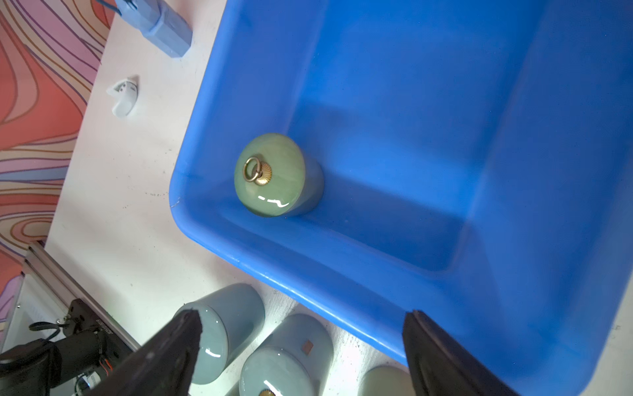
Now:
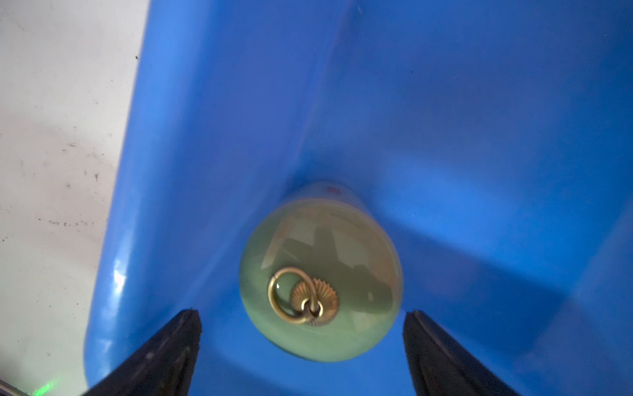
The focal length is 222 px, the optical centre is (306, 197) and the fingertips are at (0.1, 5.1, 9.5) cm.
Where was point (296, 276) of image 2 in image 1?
[254, 161]
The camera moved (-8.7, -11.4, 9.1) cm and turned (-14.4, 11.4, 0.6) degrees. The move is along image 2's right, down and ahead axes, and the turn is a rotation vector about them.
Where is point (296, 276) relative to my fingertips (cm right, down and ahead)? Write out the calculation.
Match in image 1: (254, 161)
Lens distortion: small
Corrected for the turn = (254, 161) rotated by (14.4, -11.4, -0.6) degrees = (197, 95)
Shift in y = 95 - 276 = -181 px
Pixels from centre = 95 - 197 = -102 px
Depth = (focal length * move down - pixels from centre * move ahead) / shift = (222 * (-11.4) - (-102) * 9.1) / (-181) = (-2530.8 - (-928.2)) / (-181) = -1602.6 / (-181) = 8.9 cm
Right of the camera ≈ -0.4 cm
Down from the camera ≈ 2.9 cm
Offset = (right, down, depth) - fingertips = (-0.4, 2.9, 8.9) - (0.1, 5.1, 9.5) = (-0.5, -2.2, -0.6) cm
Between the fingers? no
